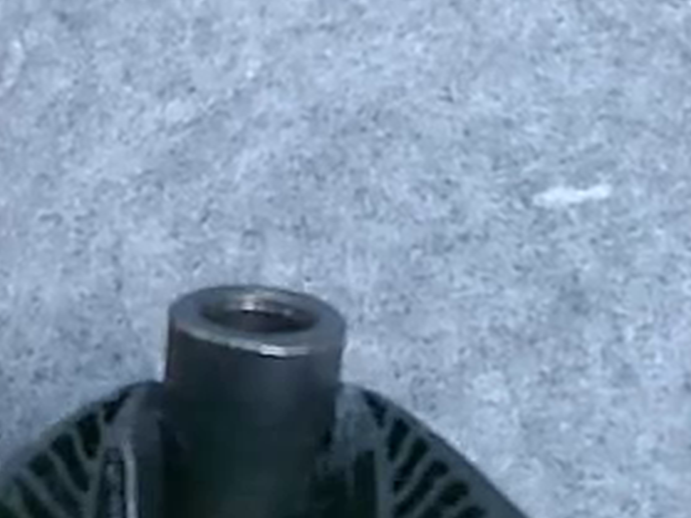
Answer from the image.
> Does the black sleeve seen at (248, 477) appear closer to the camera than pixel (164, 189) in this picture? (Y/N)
Y
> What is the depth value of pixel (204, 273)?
About 20.1 cm
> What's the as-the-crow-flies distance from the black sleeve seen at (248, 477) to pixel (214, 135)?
About 10.0 cm
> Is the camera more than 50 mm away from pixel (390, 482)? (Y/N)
Y
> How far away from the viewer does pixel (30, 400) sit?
About 20.1 cm
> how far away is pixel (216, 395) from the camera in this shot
About 11.8 cm
